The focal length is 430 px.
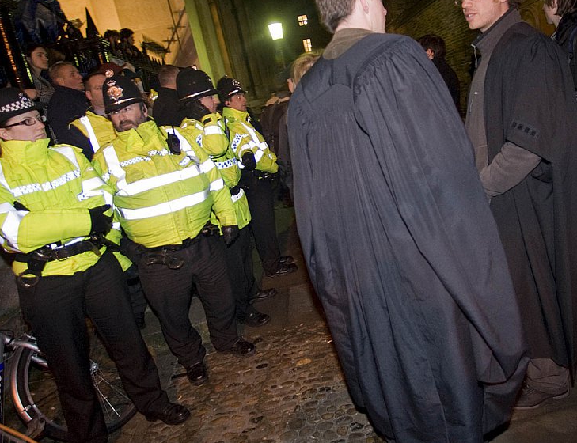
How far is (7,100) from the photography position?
7.55ft

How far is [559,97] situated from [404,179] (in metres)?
1.05

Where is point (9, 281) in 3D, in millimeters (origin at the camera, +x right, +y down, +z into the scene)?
(-2512, 532, 3803)

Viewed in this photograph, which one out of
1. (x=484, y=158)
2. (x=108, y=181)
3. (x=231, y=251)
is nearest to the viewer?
(x=484, y=158)

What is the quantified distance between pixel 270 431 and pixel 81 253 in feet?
5.26

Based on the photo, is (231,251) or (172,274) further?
(231,251)

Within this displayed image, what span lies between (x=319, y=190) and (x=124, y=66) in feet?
14.2

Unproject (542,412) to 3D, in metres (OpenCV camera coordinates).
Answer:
(1.36, 1.02, 2.40)

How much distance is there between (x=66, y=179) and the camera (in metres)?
2.48

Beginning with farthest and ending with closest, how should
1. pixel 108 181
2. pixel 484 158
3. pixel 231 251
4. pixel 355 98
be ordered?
pixel 231 251
pixel 108 181
pixel 484 158
pixel 355 98

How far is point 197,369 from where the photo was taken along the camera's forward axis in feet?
11.3

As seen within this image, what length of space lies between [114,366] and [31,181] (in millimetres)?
2295

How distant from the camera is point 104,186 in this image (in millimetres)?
2706

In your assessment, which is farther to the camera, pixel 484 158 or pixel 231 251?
pixel 231 251

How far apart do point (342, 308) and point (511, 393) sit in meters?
0.76

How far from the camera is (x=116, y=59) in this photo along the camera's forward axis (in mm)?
5955

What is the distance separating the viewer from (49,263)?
245 centimetres

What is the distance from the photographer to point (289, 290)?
4744 mm

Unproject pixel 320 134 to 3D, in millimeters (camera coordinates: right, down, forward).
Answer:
(124, -351, 1703)

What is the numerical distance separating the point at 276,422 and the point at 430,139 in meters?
2.13

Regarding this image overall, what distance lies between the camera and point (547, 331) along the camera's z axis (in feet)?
7.57

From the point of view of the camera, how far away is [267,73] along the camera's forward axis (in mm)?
24181
